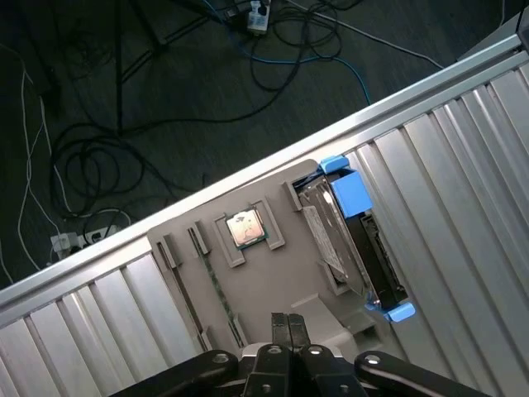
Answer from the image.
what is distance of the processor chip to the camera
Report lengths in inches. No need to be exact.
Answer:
14
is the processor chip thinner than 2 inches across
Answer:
Yep
